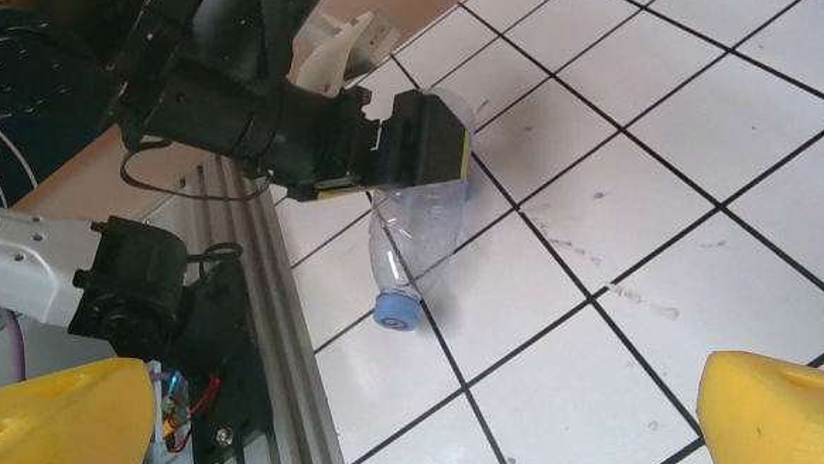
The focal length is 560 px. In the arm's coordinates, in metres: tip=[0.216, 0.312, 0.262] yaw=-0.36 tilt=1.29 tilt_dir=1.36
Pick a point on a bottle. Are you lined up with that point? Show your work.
Bottle: pixel (414, 238)
Going straight down, the gripper lands: below the image
Offset right in the image ~ -0.110 m
Offset up in the image ~ 0.221 m
Image right, in the arm's axes = (cos(yaw), sin(yaw)) = (cos(-0.36), sin(-0.36)) = (0.936, -0.352)
Image up, in the arm's axes = (-sin(yaw), cos(yaw)) = (0.352, 0.936)
Move = offset right * image right + offset up * image up = -0.110 * (0.936, -0.352) + 0.221 * (0.352, 0.936) = (-0.025, 0.246) m
Goal = tip + move = (0.216, 0.312) + (-0.025, 0.246) = (0.191, 0.558) m
Distance to move = sqrt((-0.025)**2 + 0.246**2) = 0.247 m
Lined up (within 0.02 m)? 0.247 >= 0.02, so no
